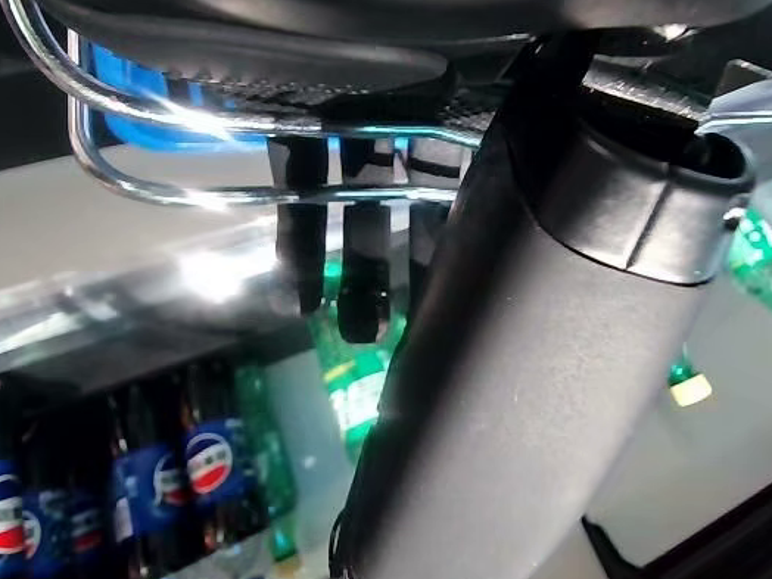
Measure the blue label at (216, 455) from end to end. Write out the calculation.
Real span ≈ 6.8 cm
Endpoints: (206, 421), (229, 496)
Span in pixels = √((229 − 206)² + (496 − 421)²) = 78 px
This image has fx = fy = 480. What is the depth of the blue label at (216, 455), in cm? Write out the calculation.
Distance = focal length × real span / span in pixels = 480 × 6.8 / 78 = 41.8 cm
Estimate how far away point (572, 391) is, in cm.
6.9
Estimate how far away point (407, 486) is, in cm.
8.0
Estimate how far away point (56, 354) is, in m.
0.34
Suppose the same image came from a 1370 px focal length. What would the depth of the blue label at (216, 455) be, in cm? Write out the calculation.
Distance = focal length × real span / span in pixels = 1370 × 6.8 / 78 = 119.4 cm
